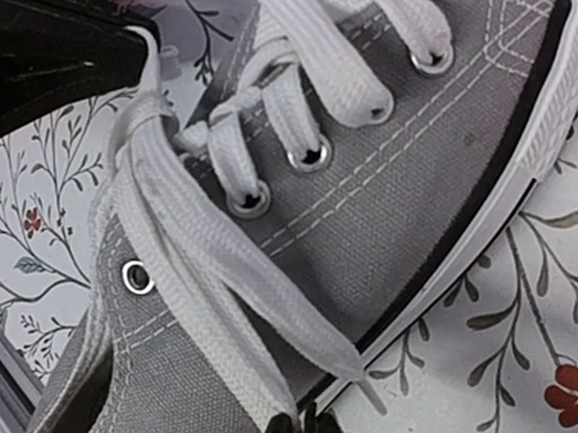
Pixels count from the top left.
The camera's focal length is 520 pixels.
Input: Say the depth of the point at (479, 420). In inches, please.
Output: 5.0 in
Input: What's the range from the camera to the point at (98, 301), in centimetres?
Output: 12.5 cm
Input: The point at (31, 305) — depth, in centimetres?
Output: 23.5 cm
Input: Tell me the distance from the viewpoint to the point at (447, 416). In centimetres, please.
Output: 13.1 cm
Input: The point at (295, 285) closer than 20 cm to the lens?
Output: yes
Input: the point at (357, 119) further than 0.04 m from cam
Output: yes
